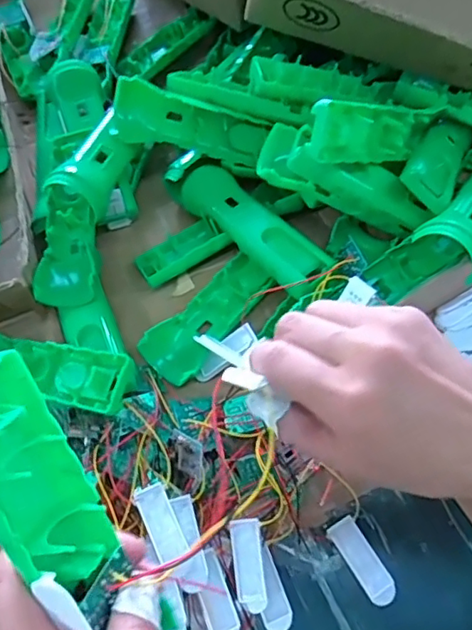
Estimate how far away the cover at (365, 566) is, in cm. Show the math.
Edges: (335, 522), (391, 603)
Physical size ≈ 6.7 cm
Size in the image = √((391 - 335)² + (603 - 522)²) = 98 px
Focal length ≈ 560 px
Depth = focal length × physical size / size in the image = 560 × 6.7 / 98 = 38.3 cm
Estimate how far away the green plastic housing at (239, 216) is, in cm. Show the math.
Edges: (174, 161), (311, 275)
Physical size ≈ 14.7 cm
Size in the image = √((311 - 174)² + (275 - 161)²) = 178 px
Depth = focal length × physical size / size in the image = 560 × 14.7 / 178 = 46.2 cm
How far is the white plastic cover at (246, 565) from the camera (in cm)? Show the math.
Edges: (244, 518), (255, 614)
Physical size ≈ 6.4 cm
Size in the image = √((255 - 244)² + (614 - 518)²) = 97 px
Depth = focal length × physical size / size in the image = 560 × 6.4 / 97 = 36.9 cm
